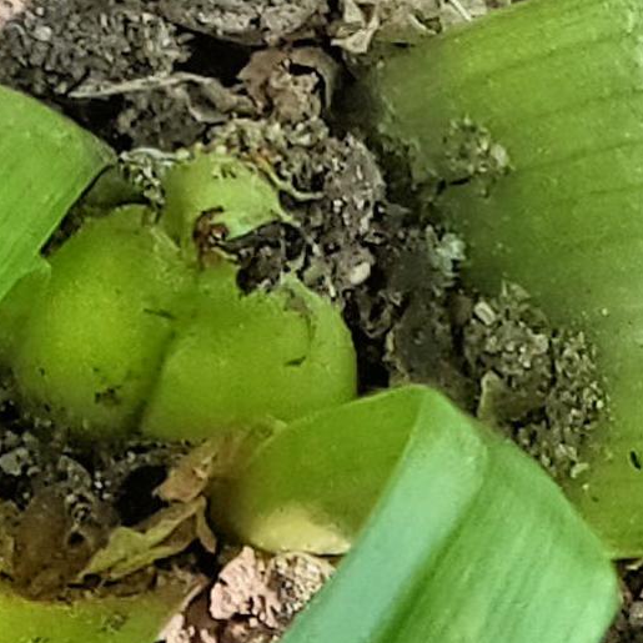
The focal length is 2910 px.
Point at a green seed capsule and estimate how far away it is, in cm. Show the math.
Position in the image: (101, 322)
Edges: (65, 420), (145, 209)
Size in pixels = √((145 − 65)² + (420 − 209)²) = 226 px
Actual size ≈ 1.3 cm
Depth = focal length × actual size / size in pixels = 2910 × 1.3 / 226 = 16.7 cm
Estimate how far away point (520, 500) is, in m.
0.14
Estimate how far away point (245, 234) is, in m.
0.16
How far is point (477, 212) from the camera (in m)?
0.17
